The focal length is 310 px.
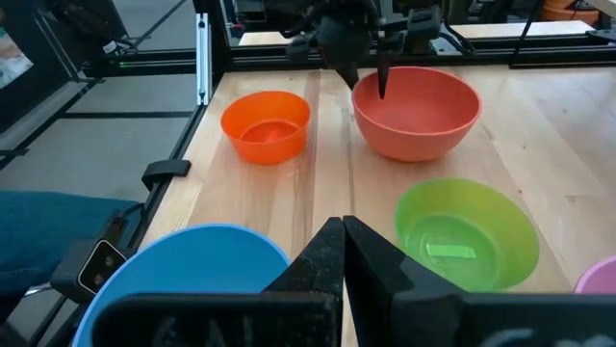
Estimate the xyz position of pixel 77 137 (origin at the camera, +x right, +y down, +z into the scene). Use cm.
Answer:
(-139.9, -22.8, 186.7)

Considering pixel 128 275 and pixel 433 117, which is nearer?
pixel 128 275

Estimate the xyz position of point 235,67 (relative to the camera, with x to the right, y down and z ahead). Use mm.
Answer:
(-136, -198, 575)

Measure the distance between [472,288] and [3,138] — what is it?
2603 millimetres

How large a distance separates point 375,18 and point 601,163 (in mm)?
318

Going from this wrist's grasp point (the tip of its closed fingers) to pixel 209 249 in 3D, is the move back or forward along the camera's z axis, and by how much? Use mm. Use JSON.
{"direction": "forward", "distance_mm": 148}

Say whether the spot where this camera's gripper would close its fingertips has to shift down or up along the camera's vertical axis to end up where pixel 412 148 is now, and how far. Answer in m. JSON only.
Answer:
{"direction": "up", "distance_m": 0.047}

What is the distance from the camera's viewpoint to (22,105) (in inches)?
77.71

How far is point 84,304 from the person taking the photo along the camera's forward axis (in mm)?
266

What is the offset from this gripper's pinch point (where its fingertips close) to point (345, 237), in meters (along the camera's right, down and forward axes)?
(0.000, -0.001, -0.022)

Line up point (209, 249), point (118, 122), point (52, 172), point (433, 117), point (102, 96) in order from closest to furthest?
point (209, 249)
point (433, 117)
point (52, 172)
point (118, 122)
point (102, 96)

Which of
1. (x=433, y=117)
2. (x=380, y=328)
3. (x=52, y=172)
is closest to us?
(x=380, y=328)

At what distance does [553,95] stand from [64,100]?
2744 mm

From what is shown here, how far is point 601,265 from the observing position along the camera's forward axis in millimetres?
207

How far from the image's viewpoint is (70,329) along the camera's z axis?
0.259m

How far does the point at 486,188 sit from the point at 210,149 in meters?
0.334

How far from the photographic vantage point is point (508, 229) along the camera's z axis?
0.284 metres

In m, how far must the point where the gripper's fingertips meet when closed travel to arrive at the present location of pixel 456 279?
0.219

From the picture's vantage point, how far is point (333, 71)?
55.9 cm

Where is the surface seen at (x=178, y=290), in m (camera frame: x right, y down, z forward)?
(-0.110, 0.097, 0.262)

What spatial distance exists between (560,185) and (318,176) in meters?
0.273

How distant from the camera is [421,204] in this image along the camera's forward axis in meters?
0.315

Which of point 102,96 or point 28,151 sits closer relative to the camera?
point 28,151

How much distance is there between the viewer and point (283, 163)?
0.398 metres

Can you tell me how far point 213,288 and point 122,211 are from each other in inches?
5.56

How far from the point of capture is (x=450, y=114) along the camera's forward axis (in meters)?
0.393

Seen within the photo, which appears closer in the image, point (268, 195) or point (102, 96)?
point (268, 195)
